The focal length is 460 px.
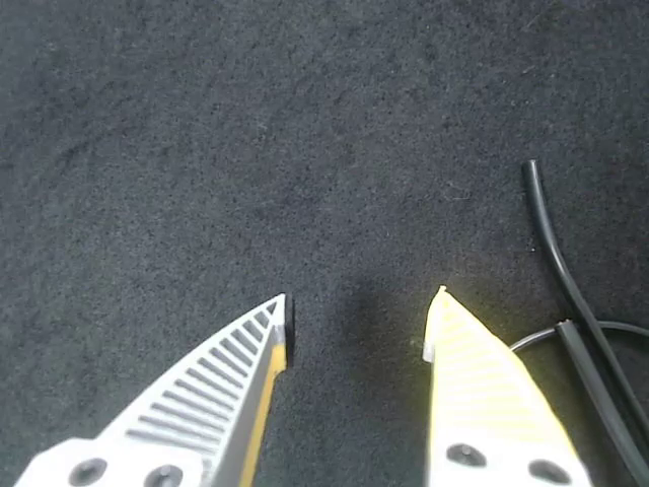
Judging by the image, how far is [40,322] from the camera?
163mm

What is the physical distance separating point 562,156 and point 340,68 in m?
0.079

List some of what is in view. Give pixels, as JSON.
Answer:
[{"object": "black cable", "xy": [558, 275]}]

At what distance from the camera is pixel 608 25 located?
151 millimetres

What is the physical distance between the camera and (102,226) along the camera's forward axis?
0.163 m

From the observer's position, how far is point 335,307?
15.4 centimetres

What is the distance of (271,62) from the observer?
0.528 ft

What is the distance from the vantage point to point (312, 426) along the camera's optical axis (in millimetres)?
152

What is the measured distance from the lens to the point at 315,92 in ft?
0.521

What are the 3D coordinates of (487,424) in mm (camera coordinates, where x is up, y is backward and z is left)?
(-32, -80, -30)

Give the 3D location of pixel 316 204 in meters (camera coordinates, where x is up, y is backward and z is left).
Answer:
(0.011, -0.156, -0.001)

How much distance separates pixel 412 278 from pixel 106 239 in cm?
10.6

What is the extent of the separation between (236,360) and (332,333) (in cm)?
5.9

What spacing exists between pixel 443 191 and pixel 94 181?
0.121 metres

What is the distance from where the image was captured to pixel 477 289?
0.150 meters
